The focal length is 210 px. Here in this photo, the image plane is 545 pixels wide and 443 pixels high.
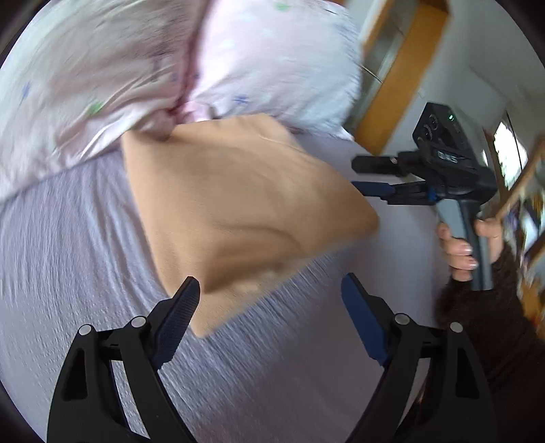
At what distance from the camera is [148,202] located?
16.4 cm

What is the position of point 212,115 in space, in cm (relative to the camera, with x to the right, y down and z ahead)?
(-10.3, -18.8, 32.2)

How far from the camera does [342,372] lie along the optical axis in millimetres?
143

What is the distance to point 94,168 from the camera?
203 mm

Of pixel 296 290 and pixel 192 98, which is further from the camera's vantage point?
pixel 192 98

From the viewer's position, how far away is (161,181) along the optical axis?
0.17 m

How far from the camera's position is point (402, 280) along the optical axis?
0.25 meters

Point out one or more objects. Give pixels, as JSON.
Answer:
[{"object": "small tan garment", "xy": [221, 204]}, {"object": "pale lilac bed sheet", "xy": [68, 255]}]

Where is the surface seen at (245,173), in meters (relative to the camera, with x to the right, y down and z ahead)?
(-0.025, -0.047, 0.199)

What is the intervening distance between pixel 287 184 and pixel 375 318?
5.95 inches

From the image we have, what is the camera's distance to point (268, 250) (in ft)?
0.51

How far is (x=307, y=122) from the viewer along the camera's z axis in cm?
46.2

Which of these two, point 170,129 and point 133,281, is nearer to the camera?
point 133,281

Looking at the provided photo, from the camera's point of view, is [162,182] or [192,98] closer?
[162,182]

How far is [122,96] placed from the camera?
0.19 m

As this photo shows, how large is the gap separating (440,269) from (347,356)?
0.31 m

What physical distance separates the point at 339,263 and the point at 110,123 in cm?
34.9

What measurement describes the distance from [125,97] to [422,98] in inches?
77.34
